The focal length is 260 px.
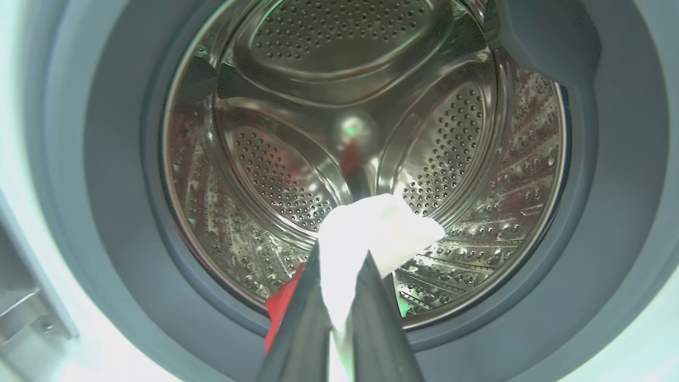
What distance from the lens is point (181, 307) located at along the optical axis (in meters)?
0.201

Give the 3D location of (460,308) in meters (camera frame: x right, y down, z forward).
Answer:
(0.114, 0.115, 0.241)

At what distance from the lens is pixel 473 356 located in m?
0.203

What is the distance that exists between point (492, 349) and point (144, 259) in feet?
0.881

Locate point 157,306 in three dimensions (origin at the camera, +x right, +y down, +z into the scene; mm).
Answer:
(-128, 85, 178)

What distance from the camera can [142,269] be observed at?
0.175m

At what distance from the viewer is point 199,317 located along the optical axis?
0.699 feet

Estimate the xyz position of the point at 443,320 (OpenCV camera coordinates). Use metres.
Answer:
(0.100, 0.128, 0.244)

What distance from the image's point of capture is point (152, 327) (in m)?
0.170

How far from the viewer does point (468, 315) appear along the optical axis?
232 mm

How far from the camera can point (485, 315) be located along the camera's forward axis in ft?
0.728

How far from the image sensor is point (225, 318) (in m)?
0.235

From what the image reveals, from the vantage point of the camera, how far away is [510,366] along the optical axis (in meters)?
0.175
